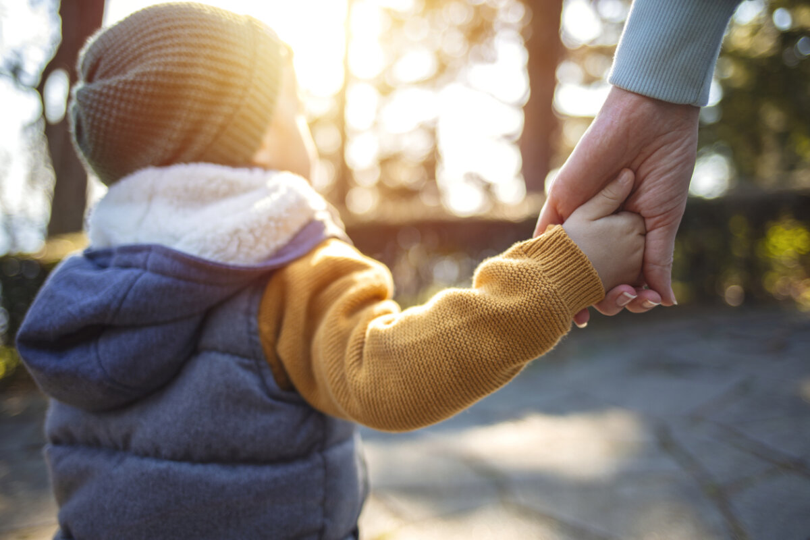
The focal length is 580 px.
### The sweater cuff at [566, 268] and the vest hood at [159, 281]: distance, in mm? Format: JSON
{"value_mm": 291}

### Quick check: how far is the spot at [235, 57] from the white fleece hood lining at [206, 210], in mm? Format: JSON
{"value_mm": 138}

### Camera-wise, the sweater cuff at [566, 268] or the vest hood, which is closer? Format: JSON
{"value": "sweater cuff"}

### What is the depth value of the white fleece hood lining, in mm? Format: JSON
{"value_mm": 474}

